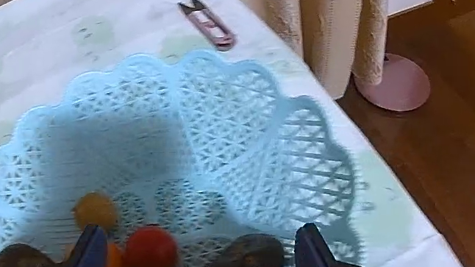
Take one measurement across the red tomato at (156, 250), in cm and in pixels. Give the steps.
Real size ≈ 2.9 cm
Edges: (123, 257), (177, 246)
Size in pixels = √((177 - 123)² + (257 - 246)²) = 55 px
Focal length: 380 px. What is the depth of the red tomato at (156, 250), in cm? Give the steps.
Depth = focal length · real size / size in pixels = 380 · 2.9 / 55 = 20.0 cm
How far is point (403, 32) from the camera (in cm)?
123.5
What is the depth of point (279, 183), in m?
0.20
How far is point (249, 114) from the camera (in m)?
0.21
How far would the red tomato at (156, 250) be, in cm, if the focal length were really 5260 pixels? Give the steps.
Depth = focal length · real size / size in pixels = 5260 · 2.9 / 55 = 277.3 cm
